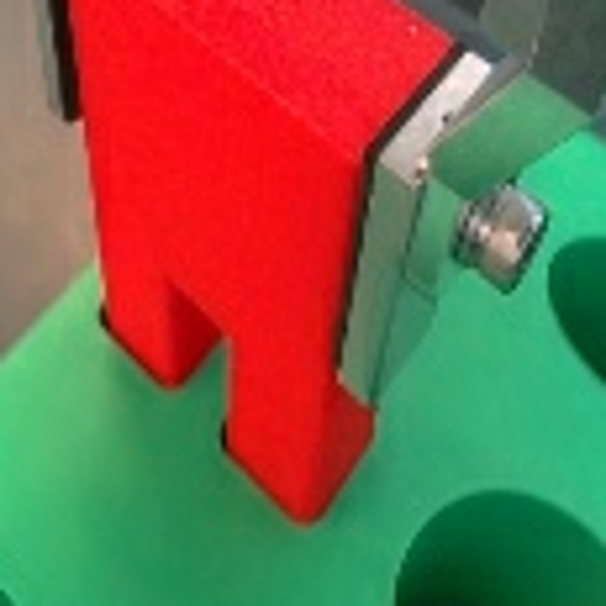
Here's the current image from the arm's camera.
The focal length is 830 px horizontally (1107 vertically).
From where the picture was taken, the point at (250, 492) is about seven inches away.
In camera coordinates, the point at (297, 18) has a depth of five inches.
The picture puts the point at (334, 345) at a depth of five inches.
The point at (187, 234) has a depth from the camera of six inches.
